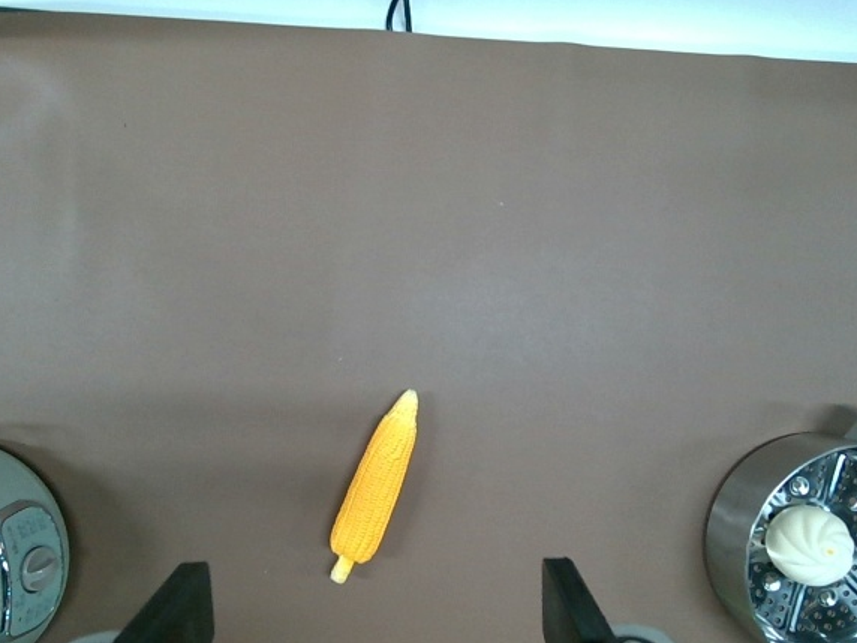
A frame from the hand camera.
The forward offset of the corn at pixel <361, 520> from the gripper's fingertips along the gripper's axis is 399mm.
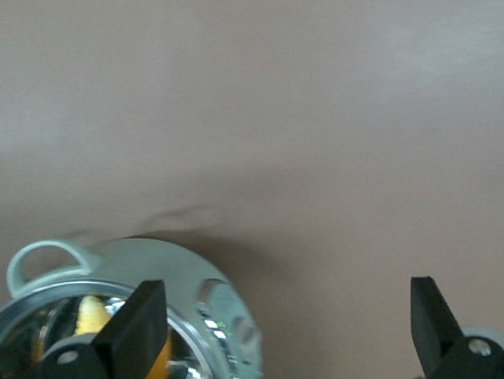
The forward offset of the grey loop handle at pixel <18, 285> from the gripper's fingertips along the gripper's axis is 206mm.
